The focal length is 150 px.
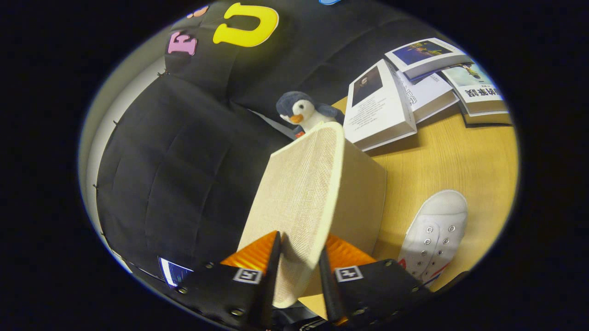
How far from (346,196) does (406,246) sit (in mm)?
139

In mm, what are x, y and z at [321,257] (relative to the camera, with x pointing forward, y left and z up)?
(92, -16, -71)

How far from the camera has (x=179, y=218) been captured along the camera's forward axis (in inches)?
26.99

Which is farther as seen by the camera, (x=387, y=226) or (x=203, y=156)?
(x=203, y=156)

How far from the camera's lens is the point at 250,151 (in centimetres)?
96.2

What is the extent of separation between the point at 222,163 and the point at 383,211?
0.918 m

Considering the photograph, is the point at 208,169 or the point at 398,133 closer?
the point at 398,133

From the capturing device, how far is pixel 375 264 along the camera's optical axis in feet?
0.209

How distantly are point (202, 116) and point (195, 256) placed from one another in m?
1.097

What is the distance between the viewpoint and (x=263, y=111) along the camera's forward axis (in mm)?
972

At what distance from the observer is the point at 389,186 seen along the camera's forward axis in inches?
9.55

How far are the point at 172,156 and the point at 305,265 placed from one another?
104.1 centimetres

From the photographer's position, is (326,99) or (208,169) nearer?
(326,99)

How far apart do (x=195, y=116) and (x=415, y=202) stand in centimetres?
119.1

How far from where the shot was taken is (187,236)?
684 mm

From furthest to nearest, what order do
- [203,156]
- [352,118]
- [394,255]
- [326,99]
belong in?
[203,156]
[326,99]
[352,118]
[394,255]

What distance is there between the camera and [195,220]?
0.742 metres

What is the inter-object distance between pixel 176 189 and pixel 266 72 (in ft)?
3.050

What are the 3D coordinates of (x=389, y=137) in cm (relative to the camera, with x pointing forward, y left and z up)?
(21.1, -14.9, 6.4)

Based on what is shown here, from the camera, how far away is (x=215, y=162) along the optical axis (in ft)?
2.795

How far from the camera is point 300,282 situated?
8.7 cm

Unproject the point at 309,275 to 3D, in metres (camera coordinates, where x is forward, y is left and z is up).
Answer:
(0.088, -0.008, -0.090)

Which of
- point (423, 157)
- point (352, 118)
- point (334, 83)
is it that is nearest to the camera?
point (423, 157)
